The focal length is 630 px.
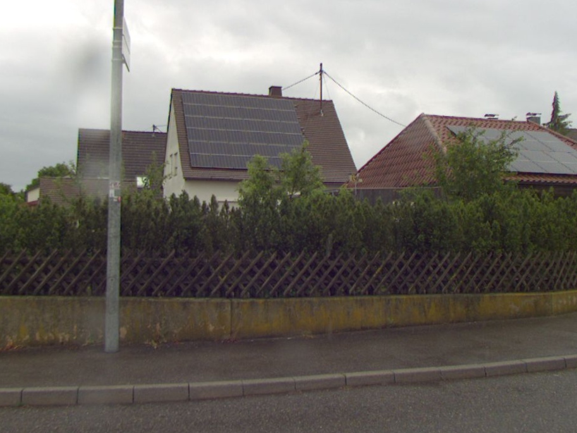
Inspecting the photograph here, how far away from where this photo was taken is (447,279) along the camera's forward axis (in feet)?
30.6

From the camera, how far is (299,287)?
8.20m

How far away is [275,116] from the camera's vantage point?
33.9 m

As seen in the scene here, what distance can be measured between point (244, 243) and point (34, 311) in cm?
276

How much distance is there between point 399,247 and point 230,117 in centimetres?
2485

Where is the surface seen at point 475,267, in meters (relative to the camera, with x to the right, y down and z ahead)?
(2.73, 0.72, 9.47)

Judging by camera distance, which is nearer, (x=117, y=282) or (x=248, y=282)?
(x=117, y=282)

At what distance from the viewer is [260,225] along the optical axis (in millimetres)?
8144

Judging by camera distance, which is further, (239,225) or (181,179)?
(181,179)

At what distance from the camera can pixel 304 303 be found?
26.6ft

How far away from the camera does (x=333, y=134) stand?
1356 inches

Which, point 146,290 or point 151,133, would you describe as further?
point 151,133

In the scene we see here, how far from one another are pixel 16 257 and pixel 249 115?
2635 cm

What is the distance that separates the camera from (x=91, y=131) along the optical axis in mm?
51900

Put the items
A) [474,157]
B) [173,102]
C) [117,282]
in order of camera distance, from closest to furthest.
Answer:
[117,282], [474,157], [173,102]

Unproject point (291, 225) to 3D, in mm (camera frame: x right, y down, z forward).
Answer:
(35, 106, 8337)

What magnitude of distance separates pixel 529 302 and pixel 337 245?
9.92ft

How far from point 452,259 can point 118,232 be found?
467 centimetres

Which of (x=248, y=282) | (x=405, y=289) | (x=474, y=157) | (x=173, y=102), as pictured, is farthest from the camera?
(x=173, y=102)

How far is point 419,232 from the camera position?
8.99 m

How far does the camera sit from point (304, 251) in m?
8.17

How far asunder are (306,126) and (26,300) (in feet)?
90.9

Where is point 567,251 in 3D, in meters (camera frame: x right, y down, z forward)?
(4.53, 0.55, 10.62)
